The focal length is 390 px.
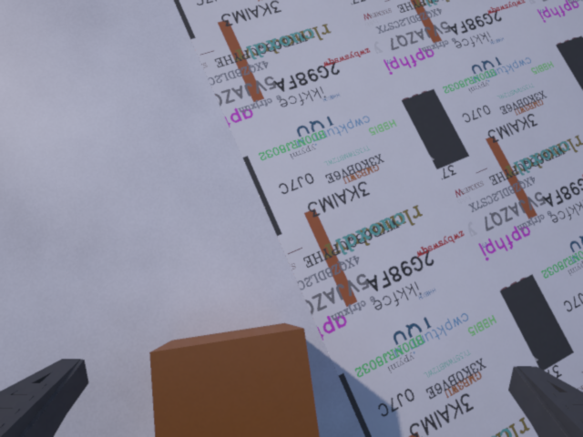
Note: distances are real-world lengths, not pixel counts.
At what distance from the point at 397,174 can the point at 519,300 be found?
0.227 ft

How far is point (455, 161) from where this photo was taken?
0.166 m

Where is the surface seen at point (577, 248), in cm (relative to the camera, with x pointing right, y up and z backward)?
(12.0, -1.2, -16.5)

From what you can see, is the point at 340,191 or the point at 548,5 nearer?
the point at 340,191

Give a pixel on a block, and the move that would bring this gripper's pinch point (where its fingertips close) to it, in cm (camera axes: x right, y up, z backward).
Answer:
(234, 385), offset (-1.5, -0.3, 0.0)

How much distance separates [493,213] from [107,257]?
5.90 inches

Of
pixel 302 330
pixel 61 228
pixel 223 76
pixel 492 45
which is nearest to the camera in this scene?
pixel 302 330

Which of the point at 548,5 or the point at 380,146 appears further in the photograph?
the point at 548,5

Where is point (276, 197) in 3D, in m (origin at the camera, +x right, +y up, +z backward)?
(-0.006, 0.008, -0.150)

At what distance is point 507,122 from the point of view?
174 mm

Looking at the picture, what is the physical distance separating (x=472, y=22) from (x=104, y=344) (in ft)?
0.670

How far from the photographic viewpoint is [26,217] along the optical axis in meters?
0.136

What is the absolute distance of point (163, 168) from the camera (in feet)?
0.480

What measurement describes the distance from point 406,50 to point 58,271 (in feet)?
0.538

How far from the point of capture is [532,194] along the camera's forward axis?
0.550 ft

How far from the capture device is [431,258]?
154 millimetres

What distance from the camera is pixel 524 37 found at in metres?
0.186

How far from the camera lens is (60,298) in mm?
132
